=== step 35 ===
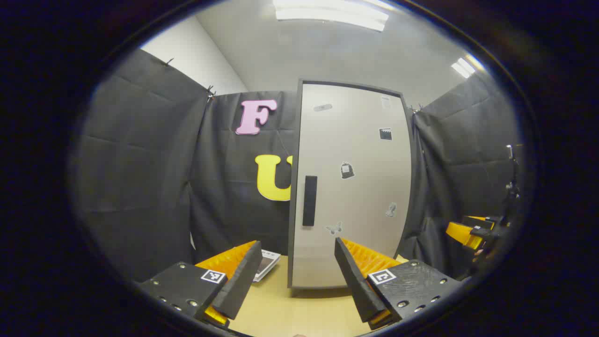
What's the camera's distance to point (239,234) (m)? around 0.873 m
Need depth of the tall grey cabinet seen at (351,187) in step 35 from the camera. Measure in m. around 0.392 m
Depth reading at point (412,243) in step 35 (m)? around 0.789 m
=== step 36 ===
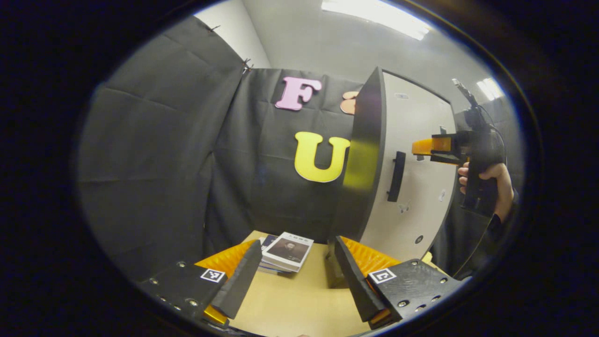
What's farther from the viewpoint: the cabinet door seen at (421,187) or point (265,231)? point (265,231)
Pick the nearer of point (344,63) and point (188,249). point (188,249)
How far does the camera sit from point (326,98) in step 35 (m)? around 0.415 m
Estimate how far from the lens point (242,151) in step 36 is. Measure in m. around 0.852 m
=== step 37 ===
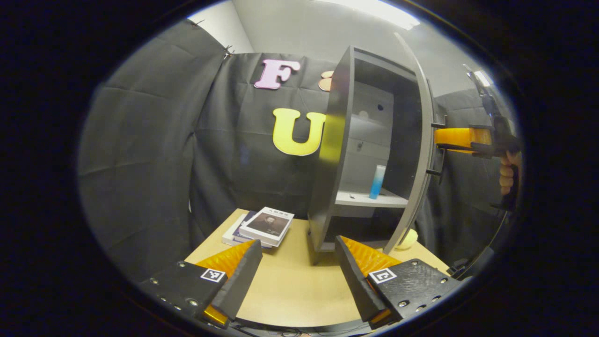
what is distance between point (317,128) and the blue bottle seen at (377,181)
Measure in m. around 0.539 m
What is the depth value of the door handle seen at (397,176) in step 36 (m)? around 0.335 m
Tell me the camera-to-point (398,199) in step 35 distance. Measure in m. around 0.382 m
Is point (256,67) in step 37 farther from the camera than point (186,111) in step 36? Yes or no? yes
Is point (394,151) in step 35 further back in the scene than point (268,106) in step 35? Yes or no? no
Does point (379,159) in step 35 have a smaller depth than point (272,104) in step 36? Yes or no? yes
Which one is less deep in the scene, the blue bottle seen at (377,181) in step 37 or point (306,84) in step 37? the blue bottle seen at (377,181) in step 37
